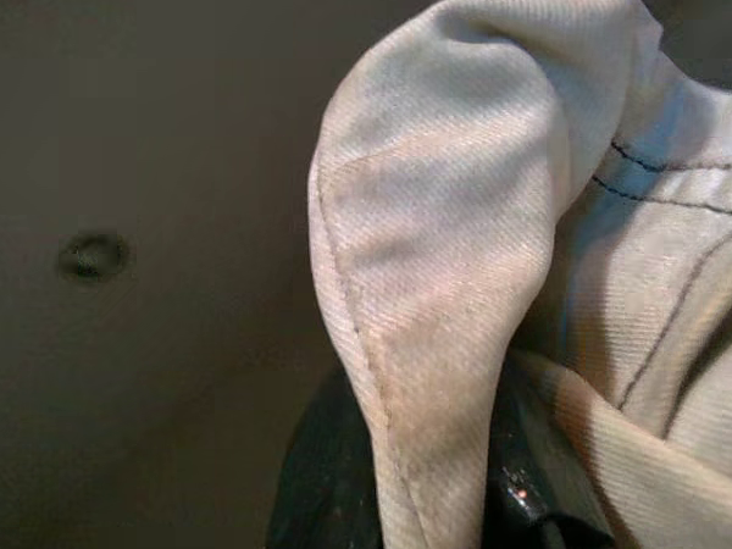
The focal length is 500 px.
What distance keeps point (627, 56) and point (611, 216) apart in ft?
0.108

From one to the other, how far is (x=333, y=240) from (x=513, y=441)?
0.121ft

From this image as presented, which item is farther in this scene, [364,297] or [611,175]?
[611,175]

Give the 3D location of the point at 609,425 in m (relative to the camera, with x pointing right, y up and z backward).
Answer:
(0.036, -0.022, -0.072)

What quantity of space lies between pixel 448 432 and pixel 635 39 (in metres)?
0.095

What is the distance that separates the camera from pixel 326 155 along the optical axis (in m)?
0.082

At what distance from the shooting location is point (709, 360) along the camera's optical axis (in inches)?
3.07

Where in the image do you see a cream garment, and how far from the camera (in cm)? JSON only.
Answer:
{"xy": [433, 261], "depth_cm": 7.3}

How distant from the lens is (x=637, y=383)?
82 millimetres

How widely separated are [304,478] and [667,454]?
0.161ft

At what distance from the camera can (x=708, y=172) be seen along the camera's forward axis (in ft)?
0.340

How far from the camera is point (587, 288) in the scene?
0.313 ft

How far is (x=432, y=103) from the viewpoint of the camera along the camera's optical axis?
87 mm

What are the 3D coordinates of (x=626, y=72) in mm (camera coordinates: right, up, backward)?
(53, 41, -100)

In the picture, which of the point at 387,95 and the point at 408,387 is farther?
the point at 387,95

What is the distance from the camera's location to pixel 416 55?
0.089 metres

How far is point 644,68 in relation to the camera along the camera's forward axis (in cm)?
11.3
